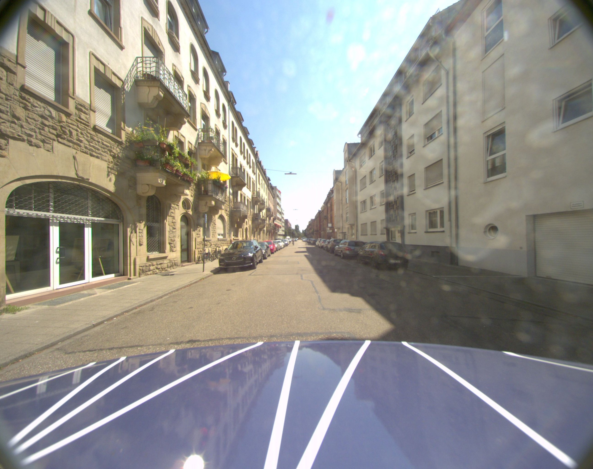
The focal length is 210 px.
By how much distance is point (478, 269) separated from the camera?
972cm

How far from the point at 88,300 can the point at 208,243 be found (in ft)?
31.5

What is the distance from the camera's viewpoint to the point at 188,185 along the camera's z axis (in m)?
10.7

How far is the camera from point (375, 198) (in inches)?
920

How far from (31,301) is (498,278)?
15.1 meters

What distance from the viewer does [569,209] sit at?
6.46 metres

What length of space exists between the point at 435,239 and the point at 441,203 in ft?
7.20

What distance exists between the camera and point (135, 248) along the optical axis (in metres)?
8.44

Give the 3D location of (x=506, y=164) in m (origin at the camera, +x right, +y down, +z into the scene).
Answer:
(8.46, -2.92, 8.44)

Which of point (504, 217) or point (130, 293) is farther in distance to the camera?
point (504, 217)

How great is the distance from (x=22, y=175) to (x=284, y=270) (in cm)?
923

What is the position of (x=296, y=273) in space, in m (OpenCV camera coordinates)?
(-0.06, 1.76, 10.07)

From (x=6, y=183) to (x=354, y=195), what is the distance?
2881 cm

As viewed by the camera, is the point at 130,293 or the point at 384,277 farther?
the point at 384,277

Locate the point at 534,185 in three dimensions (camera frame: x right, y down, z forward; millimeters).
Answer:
(8380, -1807, 7359)

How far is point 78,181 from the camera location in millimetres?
6233

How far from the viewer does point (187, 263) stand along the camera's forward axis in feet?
42.6

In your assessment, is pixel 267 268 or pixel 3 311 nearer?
pixel 3 311

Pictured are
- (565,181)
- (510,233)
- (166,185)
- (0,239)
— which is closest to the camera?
(0,239)

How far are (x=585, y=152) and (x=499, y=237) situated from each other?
3564 millimetres

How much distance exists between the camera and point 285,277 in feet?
29.9

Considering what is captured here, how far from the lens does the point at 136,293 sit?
268 inches

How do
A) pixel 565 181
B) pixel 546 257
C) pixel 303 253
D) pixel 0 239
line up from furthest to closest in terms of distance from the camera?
pixel 303 253 > pixel 546 257 > pixel 565 181 > pixel 0 239
